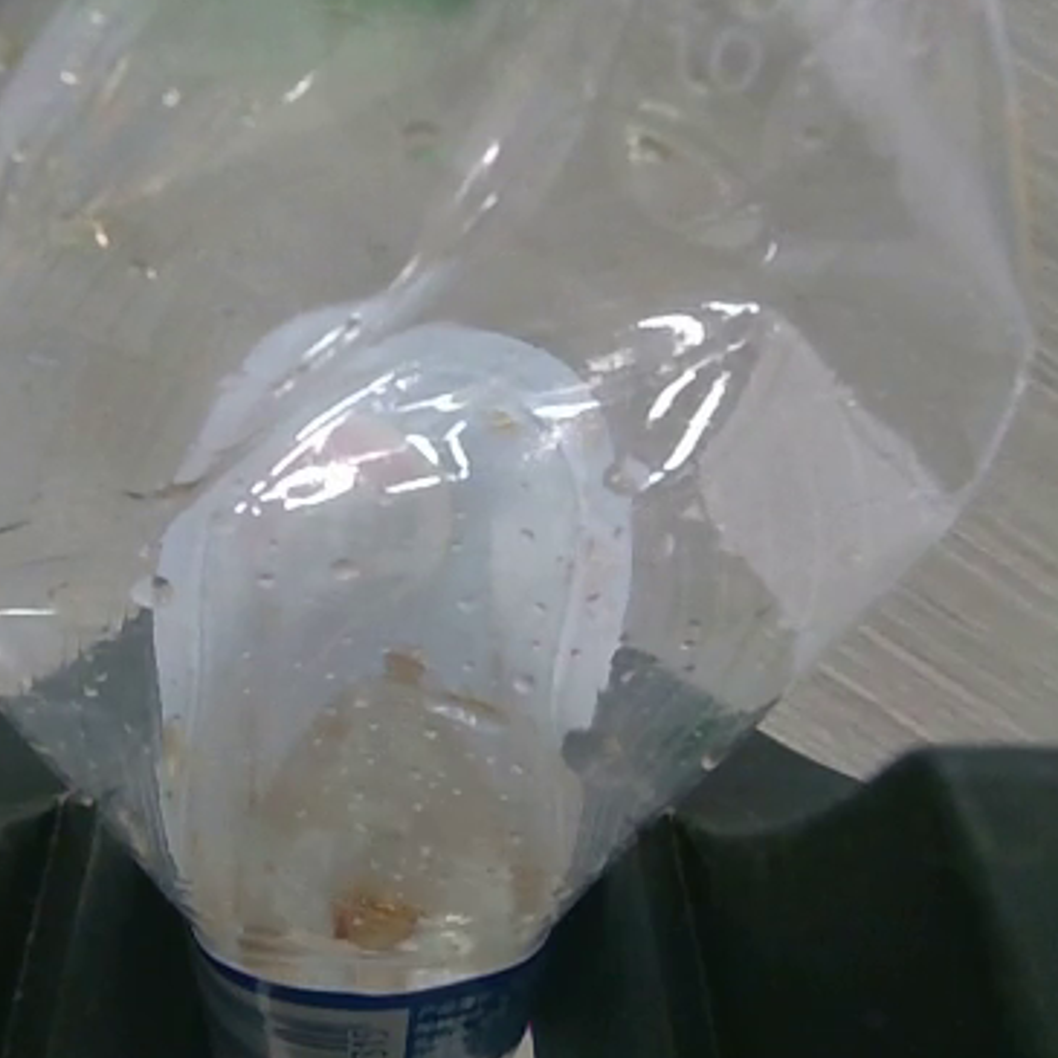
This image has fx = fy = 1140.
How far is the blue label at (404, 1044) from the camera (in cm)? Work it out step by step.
True size ≈ 2.2 cm
Opposite edges: (215, 1044), (517, 1044)
Size in the image = 517 - 215 = 302 px
Depth = focal length * true size / size in the image = 1140 * 2.2 / 302 = 8.3 cm
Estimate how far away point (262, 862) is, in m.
0.075
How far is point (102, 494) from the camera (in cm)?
26.1
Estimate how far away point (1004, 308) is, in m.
0.320
